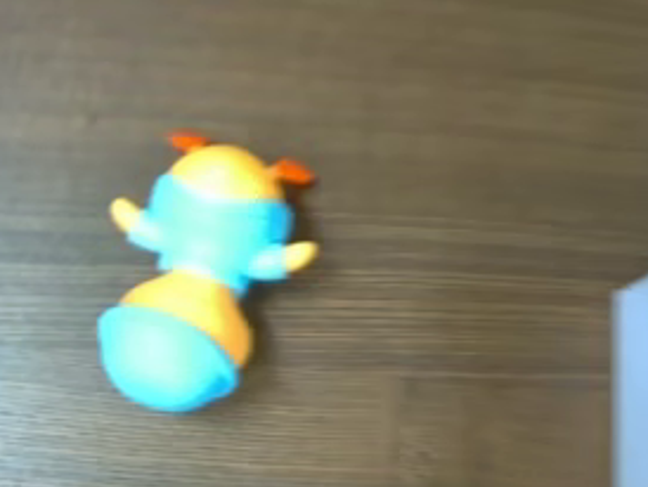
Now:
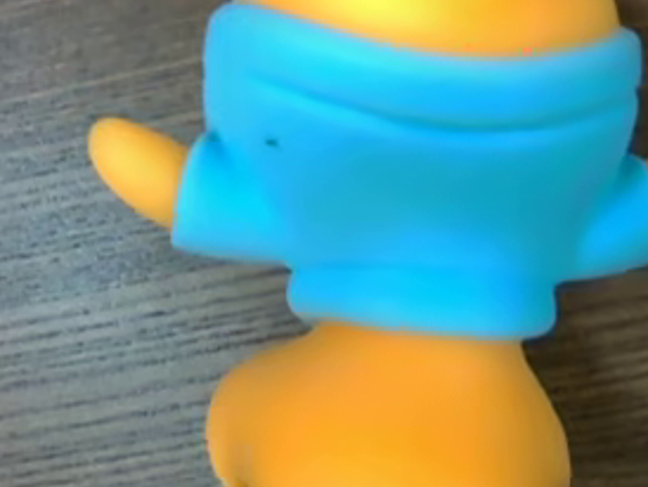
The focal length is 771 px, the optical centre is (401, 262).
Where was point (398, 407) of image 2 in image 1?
[196, 289]
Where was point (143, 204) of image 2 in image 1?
[121, 225]
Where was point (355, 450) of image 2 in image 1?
[181, 296]
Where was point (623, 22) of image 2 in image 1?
[312, 213]
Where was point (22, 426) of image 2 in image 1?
[43, 311]
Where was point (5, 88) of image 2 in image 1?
[76, 184]
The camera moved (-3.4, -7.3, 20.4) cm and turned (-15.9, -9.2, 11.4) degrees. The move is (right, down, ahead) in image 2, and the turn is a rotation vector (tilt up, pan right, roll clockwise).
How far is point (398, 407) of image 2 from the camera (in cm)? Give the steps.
Match in image 1: (196, 289)
Lens distortion: small
Corrected for the turn = (196, 289) rotated by (15.9, 9.2, -11.4) degrees = (309, 103)
Parallax in y = 103 - 407 = -304 px
Pixels from centre = 103 - 262 = -159 px
Depth = (focal length · move down - pixels from centre · move ahead) / parallax = (771 · (-7.3) - (-159) · 20.4) / (-304) = (-5628.3 - (-3243.6)) / (-304) = -2384.7 / (-304) = 7.8 cm
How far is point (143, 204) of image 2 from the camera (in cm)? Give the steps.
Match in image 1: (121, 225)
Lens distortion: small
Corrected for the turn = (121, 225) rotated by (15.9, 9.2, -11.4) degrees = (223, 55)
Parallax in y = 55 - 204 = -149 px
Pixels from centre = 55 - 262 = -207 px
Depth = (focal length · move down - pixels from centre · move ahead) / parallax = (771 · (-7.3) - (-207) · 20.4) / (-149) = (-5628.3 - (-4222.8)) / (-149) = -1405.5 / (-149) = 9.4 cm
